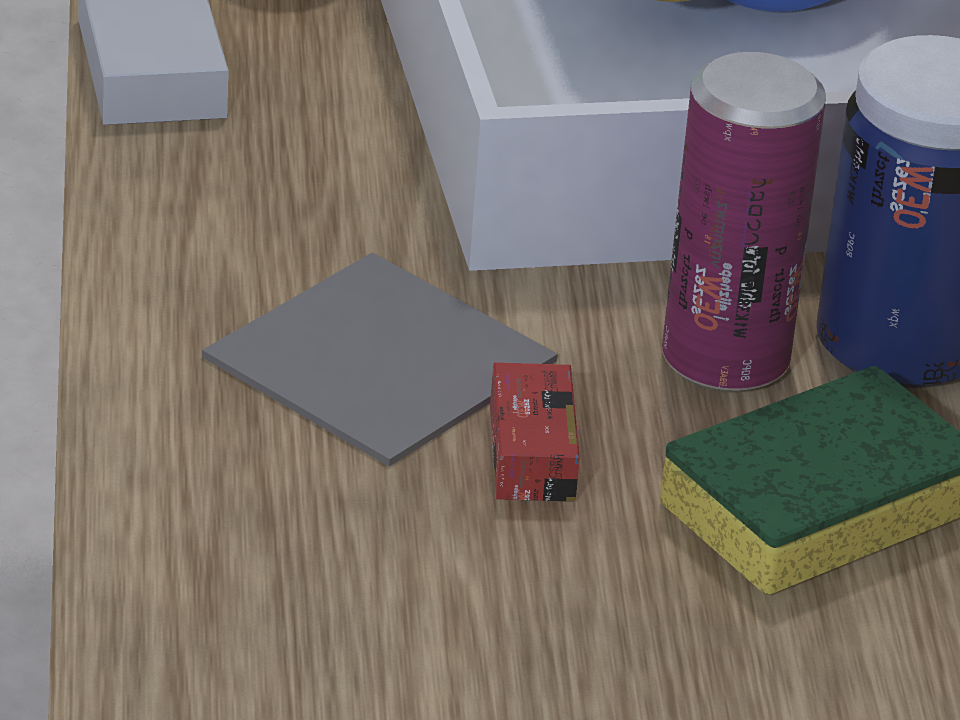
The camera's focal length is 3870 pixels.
| depth of the sponge at (x=816, y=479) | 1.48 meters |
| the can at (x=742, y=220) observed depth | 1.52 meters |
| 3D dist the point at (x=17, y=150) to the sponge at (x=816, y=479) | 1.53 meters |
| the box at (x=534, y=432) depth from viewpoint | 1.50 meters |
